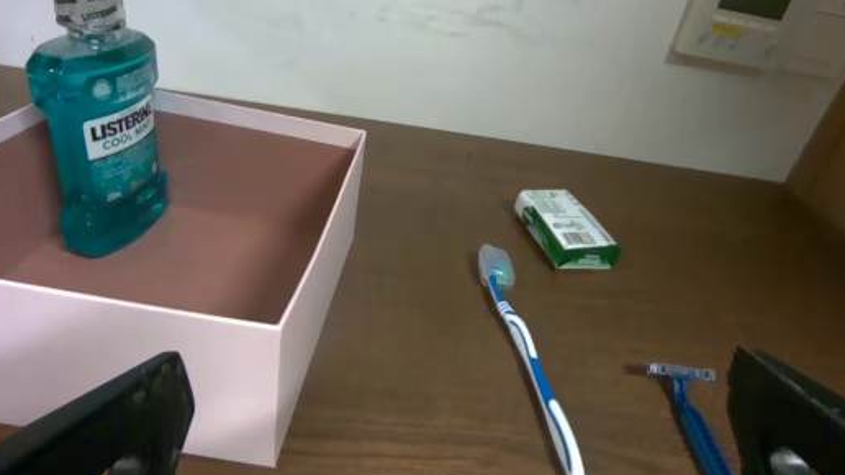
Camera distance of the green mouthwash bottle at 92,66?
284 mm
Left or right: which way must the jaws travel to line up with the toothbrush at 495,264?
right
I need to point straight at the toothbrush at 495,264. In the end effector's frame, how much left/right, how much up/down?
35 mm to the right; 146 mm down
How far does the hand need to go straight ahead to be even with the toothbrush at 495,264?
265 mm
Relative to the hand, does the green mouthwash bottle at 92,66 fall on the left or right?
left
